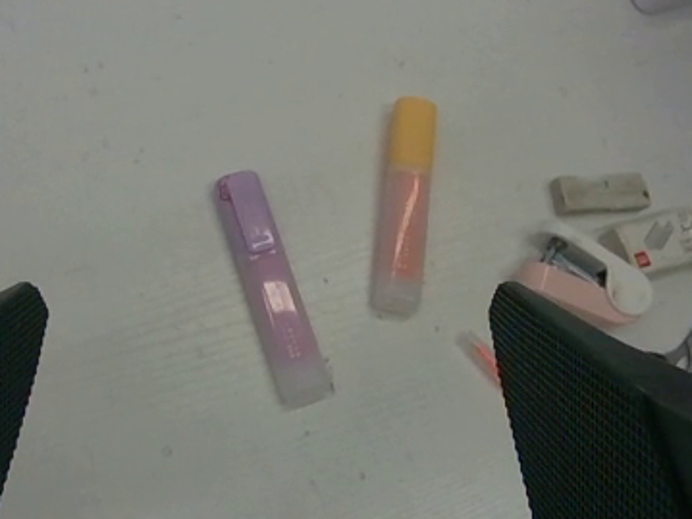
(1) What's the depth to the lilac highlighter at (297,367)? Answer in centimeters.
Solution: 35.5 centimeters from the camera.
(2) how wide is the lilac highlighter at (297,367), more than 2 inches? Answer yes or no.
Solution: no
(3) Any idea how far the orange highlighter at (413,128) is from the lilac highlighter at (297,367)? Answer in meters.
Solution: Straight line: 0.140 meters.
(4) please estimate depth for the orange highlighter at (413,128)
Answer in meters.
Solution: Roughly 0.401 meters.
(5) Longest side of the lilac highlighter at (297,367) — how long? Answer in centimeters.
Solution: 11.7 centimeters.
